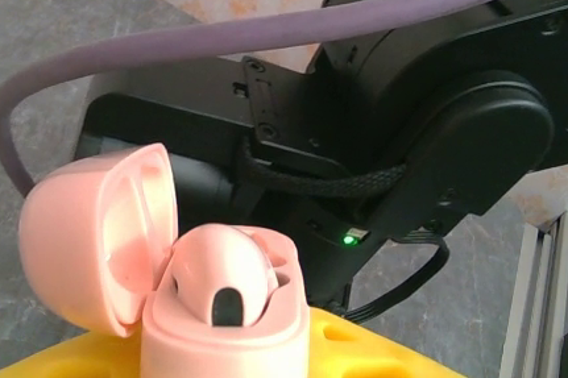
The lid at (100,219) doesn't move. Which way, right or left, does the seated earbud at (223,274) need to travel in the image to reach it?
left
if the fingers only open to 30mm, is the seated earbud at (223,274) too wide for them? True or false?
false
